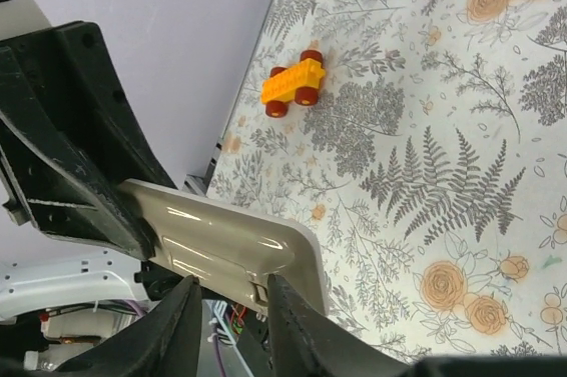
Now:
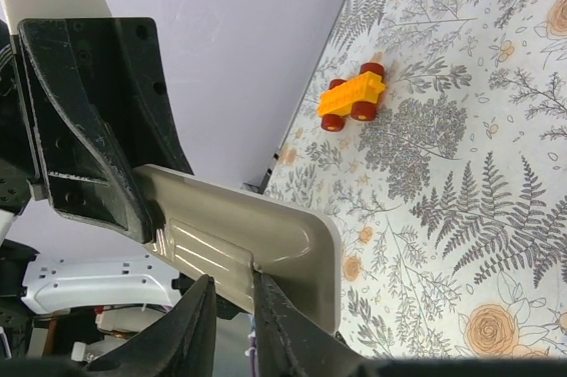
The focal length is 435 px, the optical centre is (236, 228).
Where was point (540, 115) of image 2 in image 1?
[468, 91]
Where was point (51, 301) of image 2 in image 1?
[8, 307]
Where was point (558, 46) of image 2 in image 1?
[478, 30]
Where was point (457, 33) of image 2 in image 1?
[388, 20]
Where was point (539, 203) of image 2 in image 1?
[474, 168]
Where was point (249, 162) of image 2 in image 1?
[190, 153]
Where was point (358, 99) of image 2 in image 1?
[300, 85]
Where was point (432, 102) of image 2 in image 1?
[370, 84]
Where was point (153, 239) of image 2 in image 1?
moved
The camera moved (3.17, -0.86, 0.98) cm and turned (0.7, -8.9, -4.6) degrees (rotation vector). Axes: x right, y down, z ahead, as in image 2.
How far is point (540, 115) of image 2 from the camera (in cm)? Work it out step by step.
In image 1: (468, 91)
Lens distortion: small
Corrected for the turn = (468, 91) rotated by (-0.7, 8.9, 4.6) degrees = (574, 106)
Parallax in x = 574 − 540 = 34 px
Pixels from centre = 574 − 236 = 338 px
Depth = (focal length × move right − pixels from centre × move ahead) / parallax = (435 × 3.17 − 338 × 0.98) / 34 = (1378.95 − 331.24) / 34 = 1047.71 / 34 = 30.8 cm
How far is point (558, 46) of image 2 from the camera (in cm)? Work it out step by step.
In image 1: (478, 30)
Lens distortion: small
Corrected for the turn = (478, 30) rotated by (-0.7, 8.9, 4.6) degrees = (591, 40)
Parallax in x = 591 − 558 = 33 px
Pixels from centre = 591 − 236 = 355 px
Depth = (focal length × move right − pixels from centre × move ahead) / parallax = (435 × 3.17 − 355 × 0.98) / 33 = (1378.95 − 347.9) / 33 = 1031.05 / 33 = 31.2 cm
